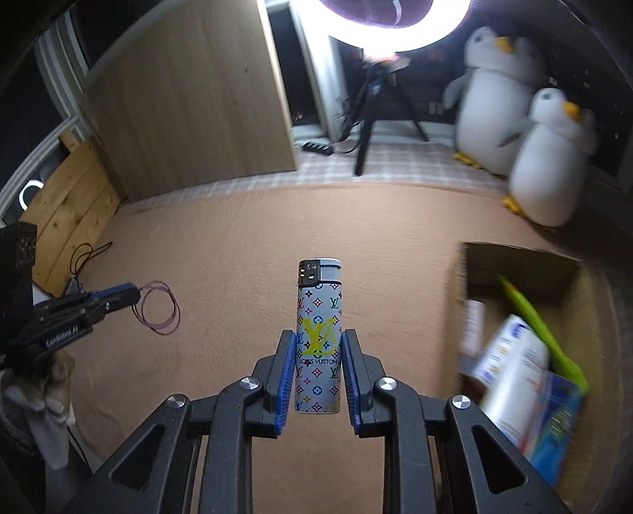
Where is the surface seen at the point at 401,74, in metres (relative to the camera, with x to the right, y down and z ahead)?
(0.150, -0.362, 0.311)

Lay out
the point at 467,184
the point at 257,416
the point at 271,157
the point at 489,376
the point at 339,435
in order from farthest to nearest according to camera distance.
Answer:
the point at 271,157 → the point at 467,184 → the point at 339,435 → the point at 489,376 → the point at 257,416

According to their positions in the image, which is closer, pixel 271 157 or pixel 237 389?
pixel 237 389

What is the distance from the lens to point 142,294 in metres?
0.329

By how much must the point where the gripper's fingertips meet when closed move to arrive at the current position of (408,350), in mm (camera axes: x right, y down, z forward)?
(83, 35, 82)

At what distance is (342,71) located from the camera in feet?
1.087

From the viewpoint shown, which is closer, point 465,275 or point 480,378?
point 480,378

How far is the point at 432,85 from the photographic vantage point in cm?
31.5

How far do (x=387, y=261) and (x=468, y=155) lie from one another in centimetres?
27.5

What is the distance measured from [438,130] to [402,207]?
25.3cm

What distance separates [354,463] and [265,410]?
0.162 metres

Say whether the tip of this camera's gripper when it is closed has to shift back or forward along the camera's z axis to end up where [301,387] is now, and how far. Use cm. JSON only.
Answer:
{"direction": "back", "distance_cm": 2.6}

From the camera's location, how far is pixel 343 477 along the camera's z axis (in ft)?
0.519

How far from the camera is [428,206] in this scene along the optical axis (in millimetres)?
301

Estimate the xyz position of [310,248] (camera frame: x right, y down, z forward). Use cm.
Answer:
(-0.9, -3.2, 30.1)

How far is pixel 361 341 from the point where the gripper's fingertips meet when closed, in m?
0.109

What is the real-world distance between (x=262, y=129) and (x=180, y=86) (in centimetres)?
20.1

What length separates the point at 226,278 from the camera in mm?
304

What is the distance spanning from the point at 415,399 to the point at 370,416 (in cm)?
1.7

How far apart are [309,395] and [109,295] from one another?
0.569 ft

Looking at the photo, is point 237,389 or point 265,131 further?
point 265,131

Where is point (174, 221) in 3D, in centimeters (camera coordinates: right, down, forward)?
(-28.4, -10.5, 41.6)

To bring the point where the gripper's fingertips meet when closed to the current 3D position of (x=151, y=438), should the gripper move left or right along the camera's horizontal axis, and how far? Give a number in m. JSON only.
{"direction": "left", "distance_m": 0.049}

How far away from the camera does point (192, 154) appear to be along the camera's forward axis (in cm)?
41.4

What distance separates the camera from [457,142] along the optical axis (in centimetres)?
33.7

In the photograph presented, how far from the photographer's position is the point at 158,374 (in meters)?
0.246

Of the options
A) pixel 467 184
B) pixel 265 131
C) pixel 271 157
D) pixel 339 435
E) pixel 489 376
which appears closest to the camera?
pixel 489 376
